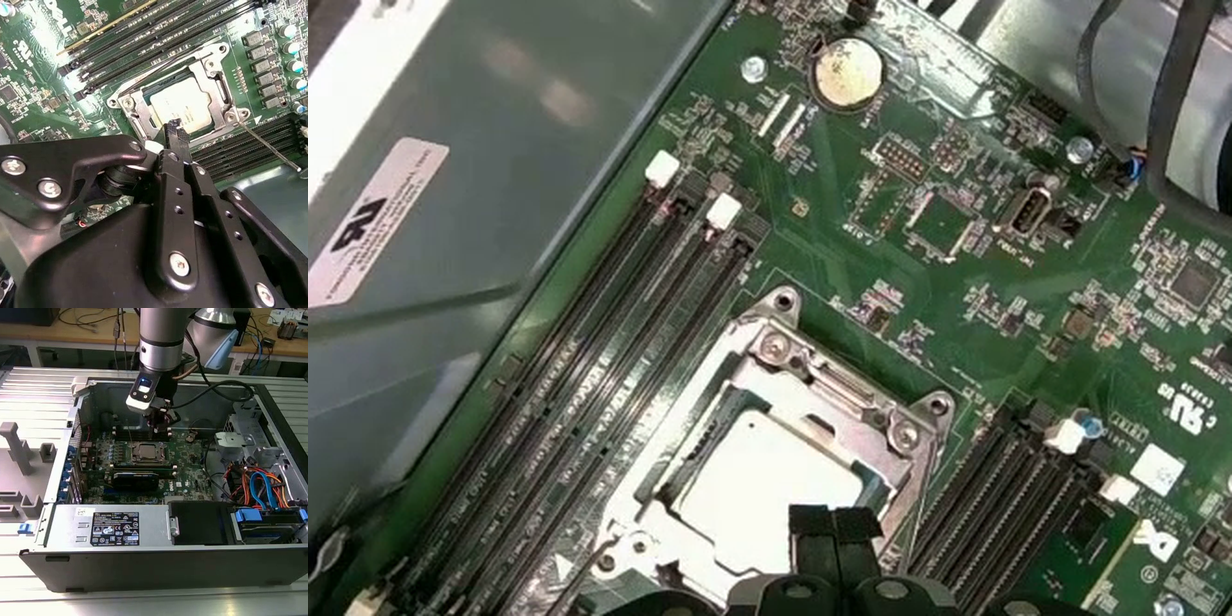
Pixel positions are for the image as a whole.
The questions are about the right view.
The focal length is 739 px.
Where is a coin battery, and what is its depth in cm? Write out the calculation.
Pixel: (837, 73)
Edge pixels: (810, 73), (883, 73)
Apparent size = 883 − 810 = 73 px
Actual size ≈ 2.2 cm
Depth = focal length × actual size ÷ apparent size = 739 × 2.2 ÷ 73 = 22.3 cm
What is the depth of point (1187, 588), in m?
0.220
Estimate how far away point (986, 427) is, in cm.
22.0
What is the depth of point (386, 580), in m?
0.205
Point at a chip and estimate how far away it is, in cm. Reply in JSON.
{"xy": [752, 487], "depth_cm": 21.0}
